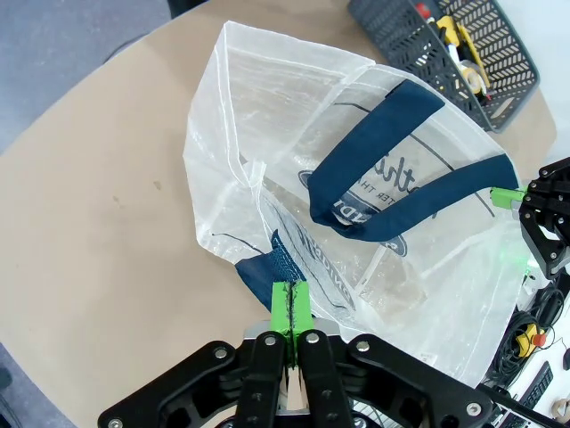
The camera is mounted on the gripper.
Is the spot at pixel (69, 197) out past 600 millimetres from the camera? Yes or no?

No.

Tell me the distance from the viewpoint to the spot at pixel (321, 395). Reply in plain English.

The distance between the lens and the spot at pixel (321, 395) is 75 millimetres.

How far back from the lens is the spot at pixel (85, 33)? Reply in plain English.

The distance from the camera to the spot at pixel (85, 33) is 1085 millimetres.

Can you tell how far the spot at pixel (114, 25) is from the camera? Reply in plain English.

Along the camera's viewing axis, the spot at pixel (114, 25) is 1117 millimetres out.

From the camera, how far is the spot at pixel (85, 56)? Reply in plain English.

The spot at pixel (85, 56) has a depth from the camera of 1098 millimetres.

